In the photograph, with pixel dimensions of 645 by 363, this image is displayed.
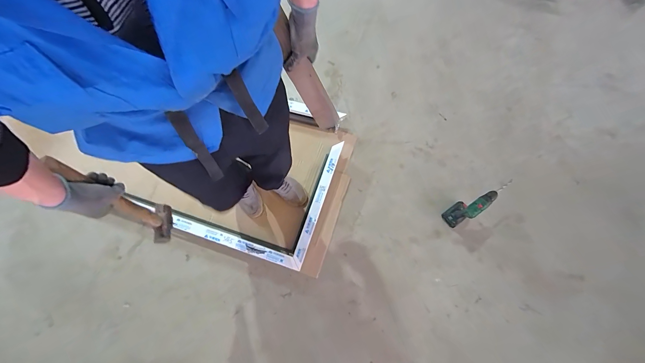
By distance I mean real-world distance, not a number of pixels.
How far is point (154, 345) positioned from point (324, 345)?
732mm

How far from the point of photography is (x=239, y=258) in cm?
126.9

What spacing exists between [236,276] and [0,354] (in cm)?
97.9

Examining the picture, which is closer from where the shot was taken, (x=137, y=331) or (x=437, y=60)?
(x=137, y=331)

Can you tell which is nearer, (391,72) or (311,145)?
(311,145)

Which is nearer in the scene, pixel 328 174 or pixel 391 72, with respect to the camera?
pixel 328 174

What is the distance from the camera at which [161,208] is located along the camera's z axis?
80.3cm

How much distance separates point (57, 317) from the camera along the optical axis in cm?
116.4

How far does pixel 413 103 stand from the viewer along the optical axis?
1.50 metres

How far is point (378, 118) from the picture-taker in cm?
148.8

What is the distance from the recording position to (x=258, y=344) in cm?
119.0

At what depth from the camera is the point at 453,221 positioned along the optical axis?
129.4 centimetres

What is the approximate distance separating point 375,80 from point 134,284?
5.153 ft

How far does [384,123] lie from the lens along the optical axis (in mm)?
1474

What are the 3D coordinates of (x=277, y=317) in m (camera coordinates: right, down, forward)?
(-0.194, 0.582, 1.204)

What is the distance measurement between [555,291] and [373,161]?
93.6cm

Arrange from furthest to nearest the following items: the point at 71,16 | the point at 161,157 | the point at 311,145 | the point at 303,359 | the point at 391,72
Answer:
the point at 391,72, the point at 311,145, the point at 303,359, the point at 161,157, the point at 71,16

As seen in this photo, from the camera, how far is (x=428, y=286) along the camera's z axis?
4.112ft

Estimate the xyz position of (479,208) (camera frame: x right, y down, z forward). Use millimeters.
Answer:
(615, 107, 1108)

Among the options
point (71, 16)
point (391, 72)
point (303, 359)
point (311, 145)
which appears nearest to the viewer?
point (71, 16)

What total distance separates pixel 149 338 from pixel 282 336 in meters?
0.58

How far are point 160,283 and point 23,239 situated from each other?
0.56m

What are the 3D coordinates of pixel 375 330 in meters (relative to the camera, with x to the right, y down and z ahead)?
(0.225, 0.630, 1.196)
